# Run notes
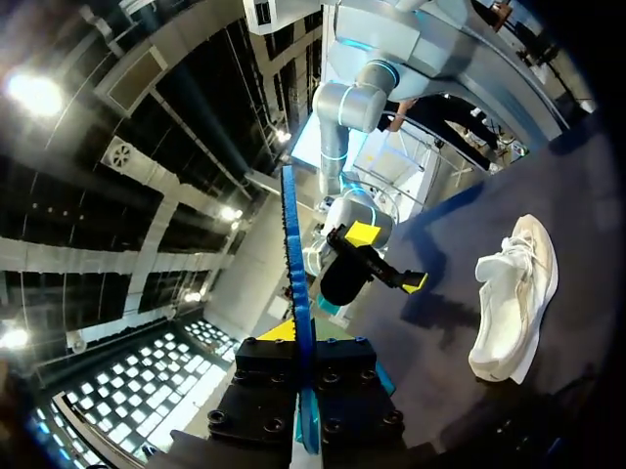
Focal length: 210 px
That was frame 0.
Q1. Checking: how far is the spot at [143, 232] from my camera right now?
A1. 3.60 meters

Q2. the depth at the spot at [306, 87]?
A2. 5.30 meters

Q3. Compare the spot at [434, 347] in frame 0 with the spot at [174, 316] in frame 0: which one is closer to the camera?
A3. The spot at [434, 347] in frame 0

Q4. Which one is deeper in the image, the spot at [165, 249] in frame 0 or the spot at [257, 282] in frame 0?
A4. The spot at [257, 282] in frame 0

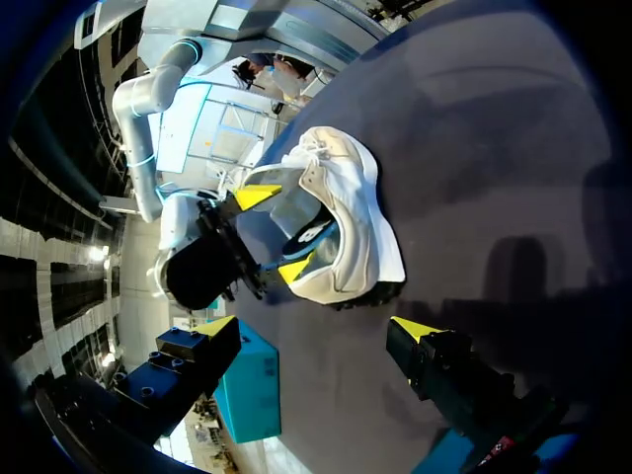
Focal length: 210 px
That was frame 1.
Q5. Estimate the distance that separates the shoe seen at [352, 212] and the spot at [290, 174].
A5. 0.08 meters

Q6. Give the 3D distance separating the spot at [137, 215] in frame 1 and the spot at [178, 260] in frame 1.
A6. 7.58 meters

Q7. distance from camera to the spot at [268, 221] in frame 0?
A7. 7.44 meters

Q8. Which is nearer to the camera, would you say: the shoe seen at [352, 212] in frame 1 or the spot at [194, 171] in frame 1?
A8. The shoe seen at [352, 212] in frame 1

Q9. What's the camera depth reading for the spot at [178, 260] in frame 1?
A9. 0.19 meters

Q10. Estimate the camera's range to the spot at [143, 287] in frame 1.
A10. 4.95 meters

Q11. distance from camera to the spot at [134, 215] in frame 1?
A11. 5.03 meters

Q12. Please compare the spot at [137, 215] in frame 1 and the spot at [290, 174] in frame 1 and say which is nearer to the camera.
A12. The spot at [290, 174] in frame 1

